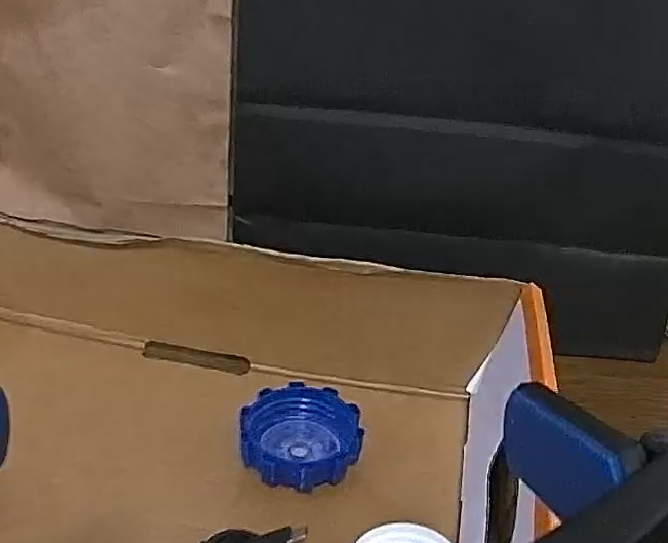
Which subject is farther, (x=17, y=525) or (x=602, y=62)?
(x=602, y=62)

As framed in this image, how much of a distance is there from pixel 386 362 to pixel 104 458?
144mm

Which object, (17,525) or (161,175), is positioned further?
(161,175)

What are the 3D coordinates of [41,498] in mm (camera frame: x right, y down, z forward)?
(-122, 99, 298)

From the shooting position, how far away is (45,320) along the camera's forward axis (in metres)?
0.41

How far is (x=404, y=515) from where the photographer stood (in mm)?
309

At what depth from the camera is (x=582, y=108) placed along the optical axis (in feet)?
1.20

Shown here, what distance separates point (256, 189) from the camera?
0.41 m

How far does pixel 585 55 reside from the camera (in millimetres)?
355

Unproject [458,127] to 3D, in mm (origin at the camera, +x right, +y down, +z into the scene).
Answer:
(64, -72, 381)

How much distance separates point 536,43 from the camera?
357mm

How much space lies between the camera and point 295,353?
386 mm

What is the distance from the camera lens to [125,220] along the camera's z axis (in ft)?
1.49

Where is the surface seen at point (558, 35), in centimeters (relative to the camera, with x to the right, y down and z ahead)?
(11.3, -11.4, 35.3)

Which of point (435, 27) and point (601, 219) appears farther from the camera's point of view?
point (601, 219)

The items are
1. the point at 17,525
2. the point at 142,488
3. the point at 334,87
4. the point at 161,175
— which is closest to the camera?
the point at 17,525

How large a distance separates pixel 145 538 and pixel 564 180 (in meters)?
0.27

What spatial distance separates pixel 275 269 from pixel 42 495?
0.497 ft

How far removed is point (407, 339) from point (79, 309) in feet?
0.58

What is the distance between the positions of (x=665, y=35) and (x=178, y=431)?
0.30 meters

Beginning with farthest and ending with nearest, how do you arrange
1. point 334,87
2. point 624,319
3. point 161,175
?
point 161,175 > point 624,319 > point 334,87

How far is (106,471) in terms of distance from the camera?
1.041 feet

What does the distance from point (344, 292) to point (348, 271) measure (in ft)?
0.04
